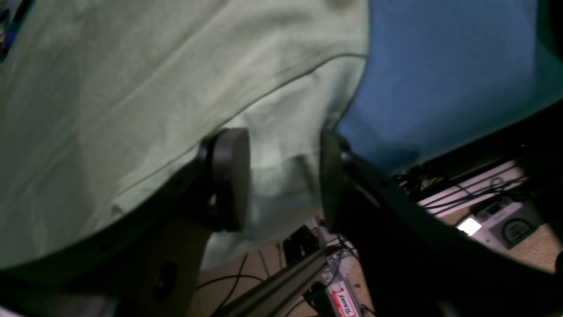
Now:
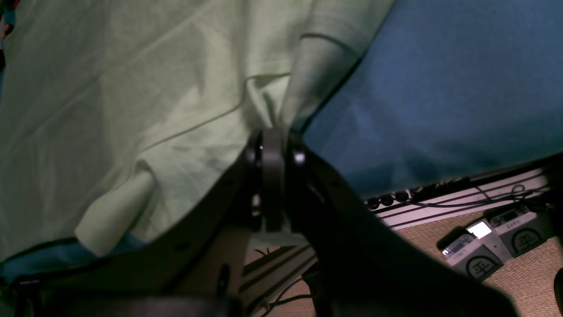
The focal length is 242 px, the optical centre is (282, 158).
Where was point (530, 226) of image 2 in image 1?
[517, 216]
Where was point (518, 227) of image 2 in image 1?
[506, 219]
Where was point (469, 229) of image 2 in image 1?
[458, 227]
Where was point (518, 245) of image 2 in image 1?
[510, 237]
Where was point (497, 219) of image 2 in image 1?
[482, 213]
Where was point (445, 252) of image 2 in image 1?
hidden
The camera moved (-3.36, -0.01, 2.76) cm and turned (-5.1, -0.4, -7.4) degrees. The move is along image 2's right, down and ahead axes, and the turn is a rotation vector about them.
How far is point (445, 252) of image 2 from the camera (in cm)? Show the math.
Match in image 1: hidden, so can't triangulate
Depth ~ 64.8 cm
